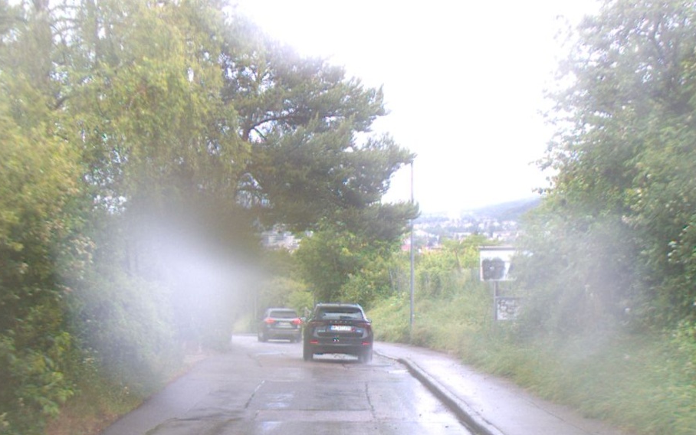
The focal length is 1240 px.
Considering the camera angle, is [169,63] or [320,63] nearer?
[169,63]

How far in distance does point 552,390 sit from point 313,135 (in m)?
19.8

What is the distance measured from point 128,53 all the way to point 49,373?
5461 mm

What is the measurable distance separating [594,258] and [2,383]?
11.9 m

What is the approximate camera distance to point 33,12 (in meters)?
19.3

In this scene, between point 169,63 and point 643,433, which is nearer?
point 643,433

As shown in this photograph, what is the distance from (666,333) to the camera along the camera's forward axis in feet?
53.0

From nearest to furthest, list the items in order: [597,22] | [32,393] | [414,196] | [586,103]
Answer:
[32,393]
[597,22]
[586,103]
[414,196]

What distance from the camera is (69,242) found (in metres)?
12.0

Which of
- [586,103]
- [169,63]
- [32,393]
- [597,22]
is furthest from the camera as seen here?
[586,103]

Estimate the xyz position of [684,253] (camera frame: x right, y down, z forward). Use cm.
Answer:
(432, 44, 1590)

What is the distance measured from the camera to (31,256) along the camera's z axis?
12.0 metres

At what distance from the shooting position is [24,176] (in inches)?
422

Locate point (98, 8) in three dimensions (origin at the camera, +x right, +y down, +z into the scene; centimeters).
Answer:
(-317, -253, 1598)

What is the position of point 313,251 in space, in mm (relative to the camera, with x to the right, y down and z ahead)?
(-1794, 1725, 65792)

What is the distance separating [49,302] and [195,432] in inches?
135

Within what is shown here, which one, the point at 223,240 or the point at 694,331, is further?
the point at 223,240

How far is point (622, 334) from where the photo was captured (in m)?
17.7

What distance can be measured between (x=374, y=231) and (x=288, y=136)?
421cm

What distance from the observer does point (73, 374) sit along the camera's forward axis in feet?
47.4

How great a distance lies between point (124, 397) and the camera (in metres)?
16.2

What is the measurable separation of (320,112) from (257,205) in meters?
3.39

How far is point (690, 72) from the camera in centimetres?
1660
